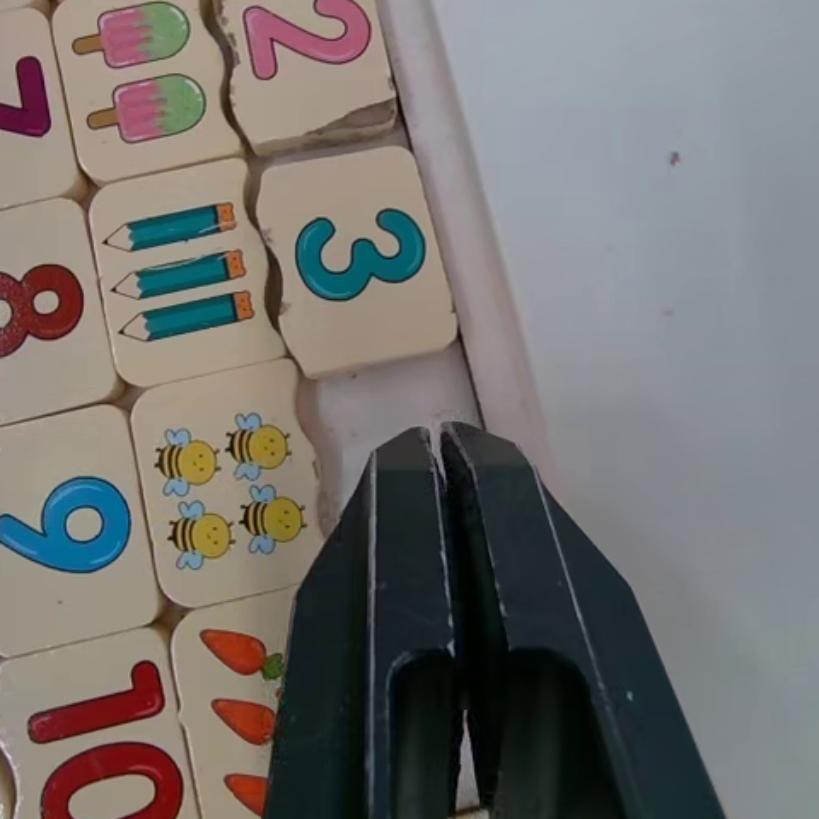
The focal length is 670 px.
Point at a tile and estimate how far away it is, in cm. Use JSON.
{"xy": [183, 260], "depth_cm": 10.9}
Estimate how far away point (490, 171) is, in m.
0.113
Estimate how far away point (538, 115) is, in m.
0.115
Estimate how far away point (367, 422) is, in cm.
10.8
